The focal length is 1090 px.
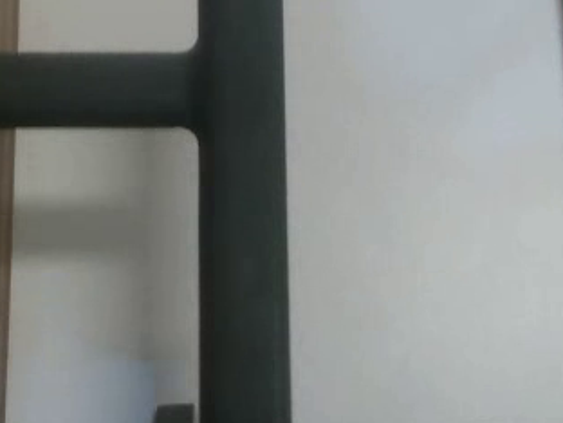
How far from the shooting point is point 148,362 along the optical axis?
25.0cm

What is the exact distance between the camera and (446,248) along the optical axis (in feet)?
0.858

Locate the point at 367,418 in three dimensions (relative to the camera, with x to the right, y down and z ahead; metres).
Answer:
(0.020, 0.048, 0.250)

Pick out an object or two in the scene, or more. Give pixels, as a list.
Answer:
- handle bar (246, 226)

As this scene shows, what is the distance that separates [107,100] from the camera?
0.162 metres

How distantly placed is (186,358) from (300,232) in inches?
1.60

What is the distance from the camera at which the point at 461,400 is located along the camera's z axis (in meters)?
0.253

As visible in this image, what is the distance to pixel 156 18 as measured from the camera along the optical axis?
0.889 ft

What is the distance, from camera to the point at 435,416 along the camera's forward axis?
251mm

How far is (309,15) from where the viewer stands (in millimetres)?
274

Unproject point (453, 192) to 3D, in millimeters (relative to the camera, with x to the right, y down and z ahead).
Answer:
(42, -5, 265)

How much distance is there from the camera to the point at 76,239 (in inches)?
10.08

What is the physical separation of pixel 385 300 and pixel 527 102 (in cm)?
6.2

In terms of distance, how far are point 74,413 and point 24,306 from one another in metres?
0.028

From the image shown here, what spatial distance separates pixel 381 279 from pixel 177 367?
0.052 m
